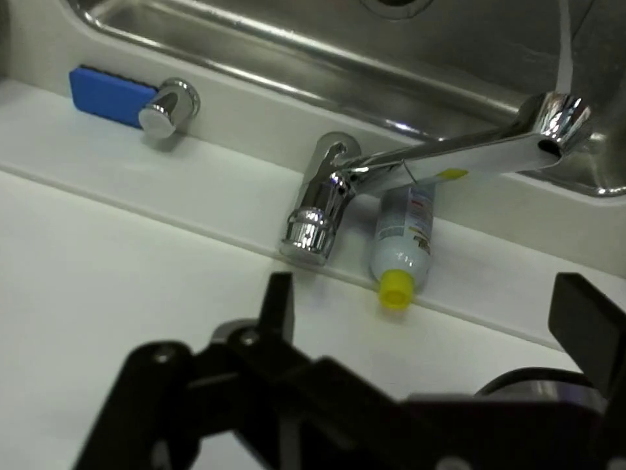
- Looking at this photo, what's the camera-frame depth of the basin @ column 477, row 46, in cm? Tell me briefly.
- 62.6 centimeters or so.
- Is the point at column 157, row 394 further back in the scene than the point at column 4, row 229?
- no
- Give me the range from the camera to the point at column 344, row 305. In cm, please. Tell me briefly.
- Approximately 50.5 centimeters.
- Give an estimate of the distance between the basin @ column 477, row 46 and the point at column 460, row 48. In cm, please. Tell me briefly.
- Roughly 2.2 centimeters in a straight line.
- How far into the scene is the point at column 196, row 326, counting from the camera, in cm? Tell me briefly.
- It's roughly 44.7 centimeters from the lens.
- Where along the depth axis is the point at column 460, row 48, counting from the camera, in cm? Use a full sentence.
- The camera is 63.3 centimeters from the point at column 460, row 48.
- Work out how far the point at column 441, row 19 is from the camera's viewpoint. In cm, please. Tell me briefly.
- Around 61.9 centimeters.
